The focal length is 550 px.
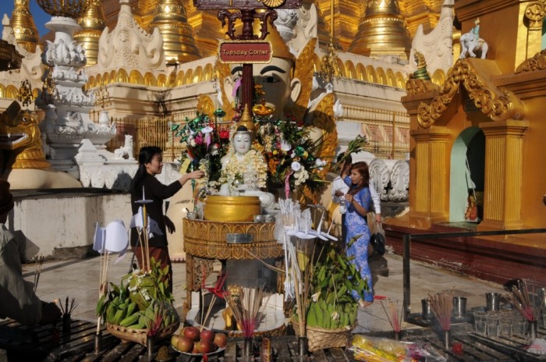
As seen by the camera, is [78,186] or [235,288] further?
[78,186]

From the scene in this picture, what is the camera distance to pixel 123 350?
132 inches

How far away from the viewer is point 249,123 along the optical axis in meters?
5.26

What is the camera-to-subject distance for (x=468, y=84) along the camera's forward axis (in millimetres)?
7035

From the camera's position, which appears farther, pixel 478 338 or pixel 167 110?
pixel 167 110

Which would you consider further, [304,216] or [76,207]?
[76,207]

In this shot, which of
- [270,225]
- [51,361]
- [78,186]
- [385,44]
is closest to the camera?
[51,361]

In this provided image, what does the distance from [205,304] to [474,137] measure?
497 cm

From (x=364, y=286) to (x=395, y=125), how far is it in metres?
12.5

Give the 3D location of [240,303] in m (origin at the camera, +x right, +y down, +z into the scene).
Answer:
(-0.22, 0.84, 3.78)

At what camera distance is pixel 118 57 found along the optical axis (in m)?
17.4

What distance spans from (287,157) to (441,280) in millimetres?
2633

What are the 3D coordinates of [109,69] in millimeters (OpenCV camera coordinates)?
(-5147, -3501, 17250)

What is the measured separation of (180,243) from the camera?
7.70 meters

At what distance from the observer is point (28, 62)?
20859 millimetres

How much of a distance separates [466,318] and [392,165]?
7052 millimetres

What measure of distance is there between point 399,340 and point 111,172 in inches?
328

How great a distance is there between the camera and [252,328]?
11.0 feet

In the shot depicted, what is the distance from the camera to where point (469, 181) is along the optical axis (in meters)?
7.86

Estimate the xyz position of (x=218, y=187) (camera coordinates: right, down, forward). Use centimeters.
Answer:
(-51, 6, 515)

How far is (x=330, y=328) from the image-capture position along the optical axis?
11.2ft

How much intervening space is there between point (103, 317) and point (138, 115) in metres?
13.6

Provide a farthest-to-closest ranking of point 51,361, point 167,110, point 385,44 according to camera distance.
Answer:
point 385,44 > point 167,110 > point 51,361
